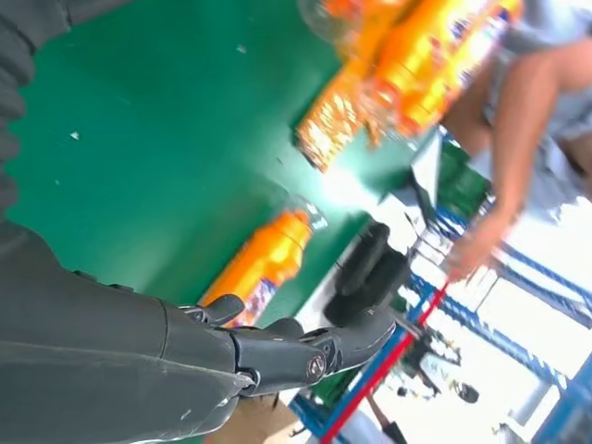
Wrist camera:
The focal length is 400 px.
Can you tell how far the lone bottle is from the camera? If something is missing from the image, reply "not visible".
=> Roughly 491 millimetres from the viewpoint.
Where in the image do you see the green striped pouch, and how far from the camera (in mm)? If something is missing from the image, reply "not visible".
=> not visible
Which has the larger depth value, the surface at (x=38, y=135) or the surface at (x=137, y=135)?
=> The surface at (x=137, y=135) is farther.
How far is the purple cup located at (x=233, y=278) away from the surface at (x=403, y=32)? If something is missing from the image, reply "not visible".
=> not visible
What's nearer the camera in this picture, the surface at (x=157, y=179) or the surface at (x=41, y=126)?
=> The surface at (x=41, y=126), it seems.
